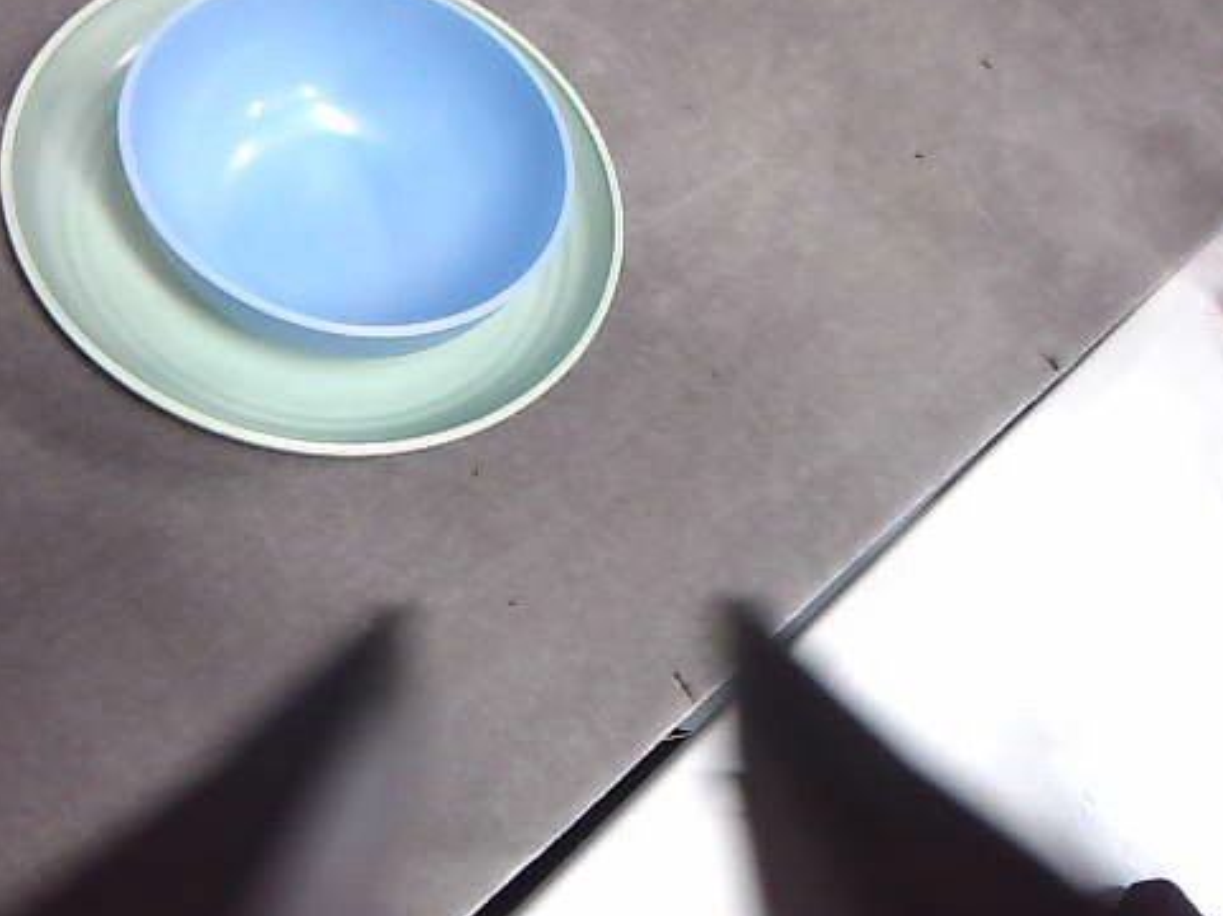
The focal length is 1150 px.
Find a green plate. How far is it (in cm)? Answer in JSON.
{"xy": [82, 240], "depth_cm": 36.3}
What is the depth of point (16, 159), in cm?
35.4
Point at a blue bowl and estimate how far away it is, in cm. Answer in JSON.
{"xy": [349, 156], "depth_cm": 41.4}
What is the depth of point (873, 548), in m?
0.41
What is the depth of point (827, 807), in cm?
8.1
